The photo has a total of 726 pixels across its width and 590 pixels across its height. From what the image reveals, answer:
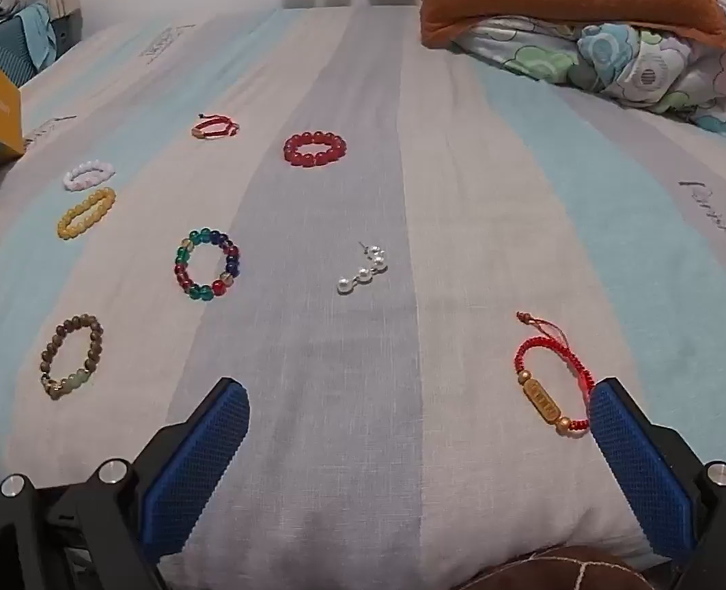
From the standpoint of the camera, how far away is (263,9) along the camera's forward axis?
1060 millimetres

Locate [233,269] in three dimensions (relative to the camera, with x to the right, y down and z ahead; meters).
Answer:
(-0.097, -0.018, 0.304)

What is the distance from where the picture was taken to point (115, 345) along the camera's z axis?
0.839 ft

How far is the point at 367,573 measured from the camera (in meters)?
0.18

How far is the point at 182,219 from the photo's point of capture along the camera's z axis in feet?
1.15

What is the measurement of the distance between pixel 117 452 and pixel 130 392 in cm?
4.1

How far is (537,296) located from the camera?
280 millimetres

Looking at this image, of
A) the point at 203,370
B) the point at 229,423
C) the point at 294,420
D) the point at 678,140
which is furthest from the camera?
the point at 678,140

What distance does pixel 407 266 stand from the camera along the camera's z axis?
0.30 meters

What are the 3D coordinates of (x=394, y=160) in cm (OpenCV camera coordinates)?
(3.1, -14.0, 42.2)

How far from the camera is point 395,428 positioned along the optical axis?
8.65 inches

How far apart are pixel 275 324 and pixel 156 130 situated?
0.42 metres

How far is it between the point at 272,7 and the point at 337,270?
1.21m

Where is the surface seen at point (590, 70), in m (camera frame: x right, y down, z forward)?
(0.438, -0.444, 0.655)

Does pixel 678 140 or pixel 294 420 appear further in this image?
pixel 678 140

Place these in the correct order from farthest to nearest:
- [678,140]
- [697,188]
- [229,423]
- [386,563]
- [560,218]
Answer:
[678,140] > [697,188] > [560,218] > [386,563] > [229,423]

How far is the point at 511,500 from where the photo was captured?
0.19 m

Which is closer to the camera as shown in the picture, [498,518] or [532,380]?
[498,518]

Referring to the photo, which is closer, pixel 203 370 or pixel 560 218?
pixel 203 370

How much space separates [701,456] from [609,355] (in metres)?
0.10

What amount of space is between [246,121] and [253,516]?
0.48 metres

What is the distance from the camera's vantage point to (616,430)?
0.283ft

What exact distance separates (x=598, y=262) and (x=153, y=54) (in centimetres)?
111.4
